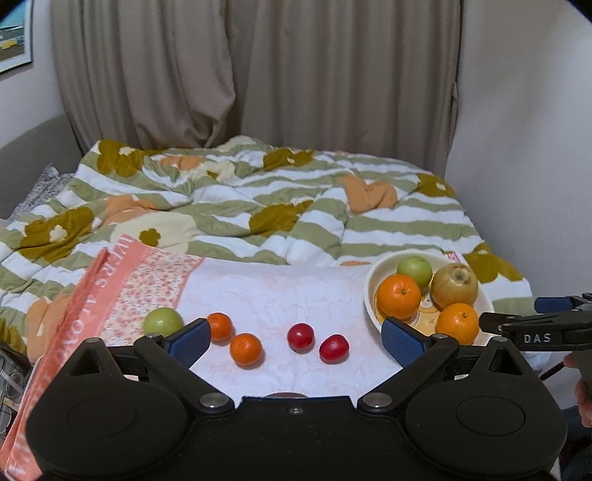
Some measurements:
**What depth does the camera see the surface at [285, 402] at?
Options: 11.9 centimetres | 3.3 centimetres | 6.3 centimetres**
6.3 centimetres

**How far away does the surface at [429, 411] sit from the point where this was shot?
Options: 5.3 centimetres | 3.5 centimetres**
5.3 centimetres

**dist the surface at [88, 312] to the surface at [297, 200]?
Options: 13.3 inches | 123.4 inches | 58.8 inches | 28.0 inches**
28.0 inches

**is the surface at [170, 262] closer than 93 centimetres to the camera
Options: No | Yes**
Yes

